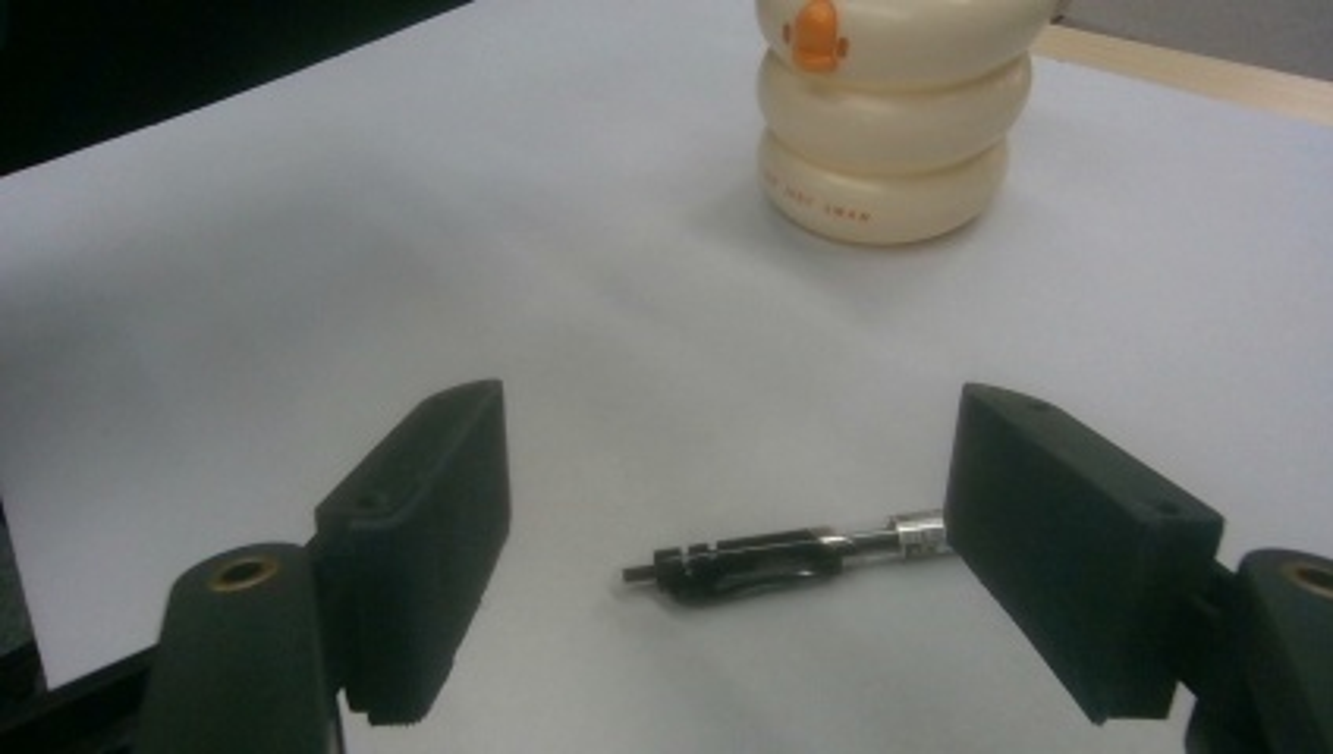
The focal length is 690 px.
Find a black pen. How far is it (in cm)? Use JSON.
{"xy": [756, 563], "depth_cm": 18.3}
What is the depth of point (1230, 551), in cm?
18.1
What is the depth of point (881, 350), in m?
0.243
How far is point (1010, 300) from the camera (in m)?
0.253
